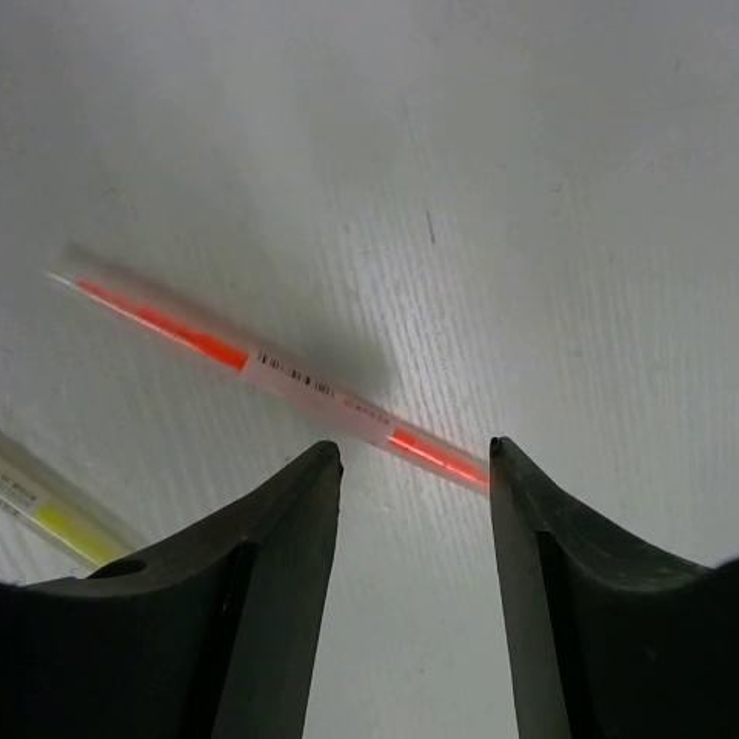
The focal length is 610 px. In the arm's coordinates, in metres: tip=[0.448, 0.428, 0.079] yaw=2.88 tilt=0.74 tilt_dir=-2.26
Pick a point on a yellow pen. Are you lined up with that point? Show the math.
Yellow pen: pixel (17, 493)
Where the gripper would land if it went straight down: (371, 410)
Offset right in the picture ≈ -0.096 m
Offset up in the picture ≈ -0.012 m
Picture right, in the arm's axes = (cos(yaw), sin(yaw)) = (cos(2.88), sin(2.88)) = (-0.966, 0.259)
Picture up, in the arm's axes = (-sin(yaw), cos(yaw)) = (-0.259, -0.966)
Move = offset right * picture right + offset up * picture up = -0.096 * (-0.966, 0.259) + (-0.012) * (-0.259, -0.966) = (0.096, -0.013) m
New position = tip + move = (0.448, 0.428) + (0.096, -0.013) = (0.544, 0.415) m
Distance to move = sqrt(0.096^2 + (-0.013)^2) = 0.097 m
Lined up (within 0.02 m)? 0.097 >= 0.02, so no
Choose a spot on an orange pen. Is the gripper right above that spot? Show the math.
Orange pen: pixel (273, 370)
Where the gripper would land if it went straight down: (371, 410)
Offset right in the picture ≈ -0.028 m
Offset up in the picture ≈ 0.015 m
Picture right, in the arm's axes = (cos(yaw), sin(yaw)) = (cos(2.88), sin(2.88)) = (-0.966, 0.259)
Picture up, in the arm's axes = (-sin(yaw), cos(yaw)) = (-0.259, -0.966)
Move = offset right * picture right + offset up * picture up = -0.028 * (-0.966, 0.259) + 0.015 * (-0.259, -0.966) = (0.023, -0.022) m
New position = tip + move = (0.448, 0.428) + (0.023, -0.022) = (0.471, 0.406) m
Distance to move = sqrt(0.023^2 + (-0.022)^2) = 0.032 m
Lined up (within 0.02 m)? 0.032 >= 0.02, so no
